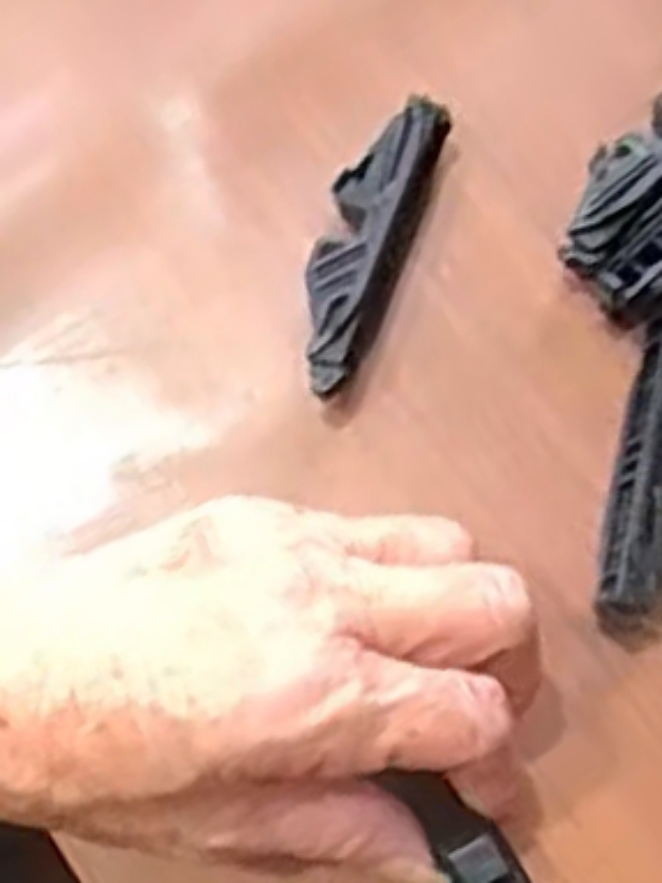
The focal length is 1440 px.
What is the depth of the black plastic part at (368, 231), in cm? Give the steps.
Edge pixels: (421, 95), (314, 397)
True size: about 8.0 cm
Size in the image = sqrt((421 - 314)^2 + (397 - 95)^2) = 320 px
Depth = focal length * true size / size in the image = 1440 * 8.0 / 320 = 36.0 cm
